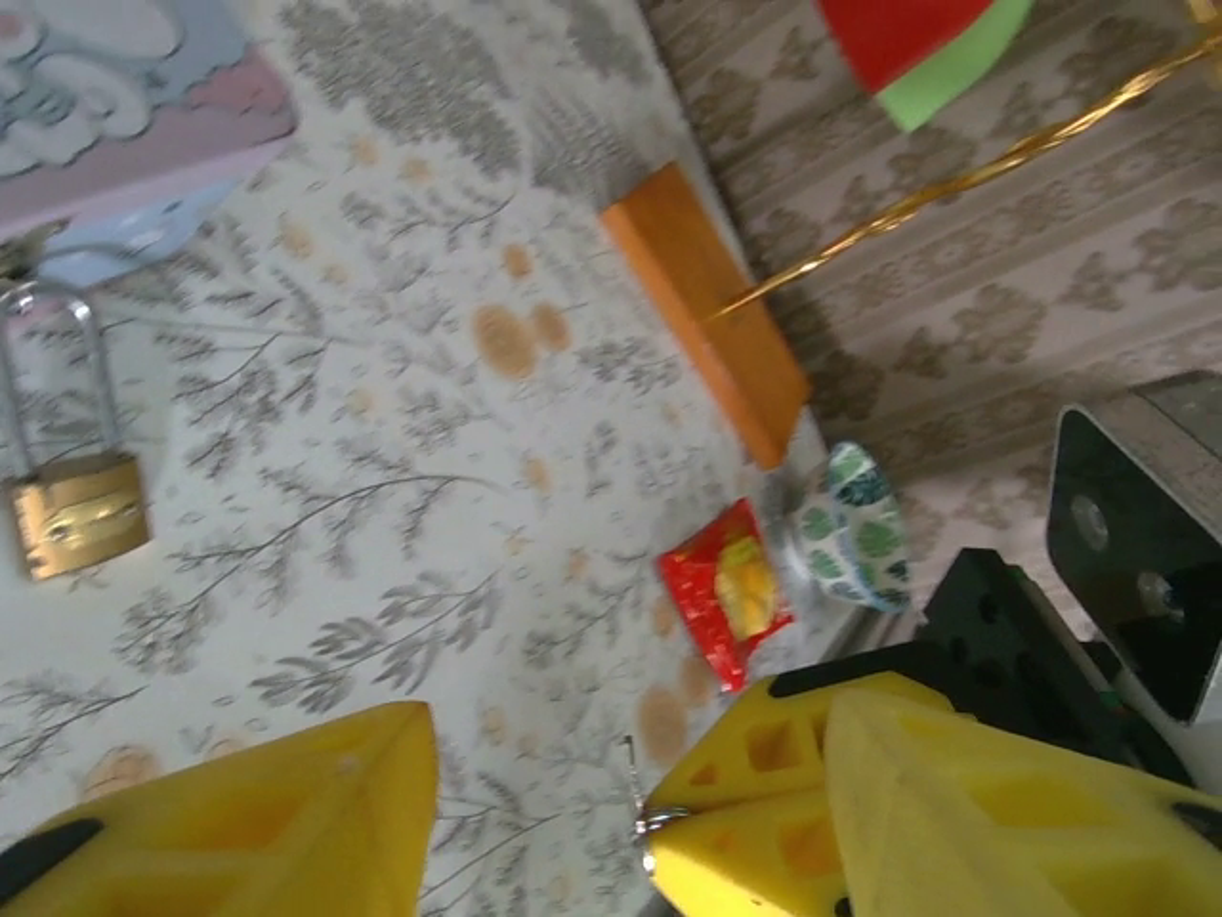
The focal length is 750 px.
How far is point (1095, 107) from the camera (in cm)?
39.0
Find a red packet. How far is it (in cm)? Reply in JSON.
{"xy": [718, 577], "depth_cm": 41.3}
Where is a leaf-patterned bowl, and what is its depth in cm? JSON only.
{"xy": [860, 511], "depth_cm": 56.8}
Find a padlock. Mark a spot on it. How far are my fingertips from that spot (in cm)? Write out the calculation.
Where the fingertips would meet: at (631, 731), depth ≈ 9.4 cm
Padlock: at (83, 514), depth ≈ 18.7 cm
Ahead = object depth - fingertip depth = 18.7 - 9.4 = 9.3 cm
Right of the fingertips ≈ -13.7 cm
Down from the fingertips ≈ -2.0 cm
Distance = sqrt(ahead^2 + right^2 + down^2) = sqrt(9.3^2 + (-13.7)^2 + (-2.0)^2) = 16.7 cm
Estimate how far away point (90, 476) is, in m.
0.19
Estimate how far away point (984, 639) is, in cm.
16.6
